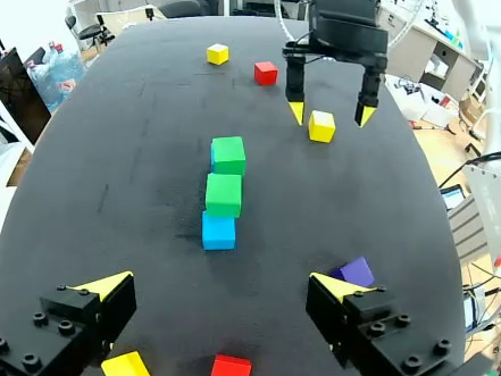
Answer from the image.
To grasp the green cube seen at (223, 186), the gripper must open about 3.0 cm.
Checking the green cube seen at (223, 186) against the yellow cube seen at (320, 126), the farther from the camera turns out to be the yellow cube.
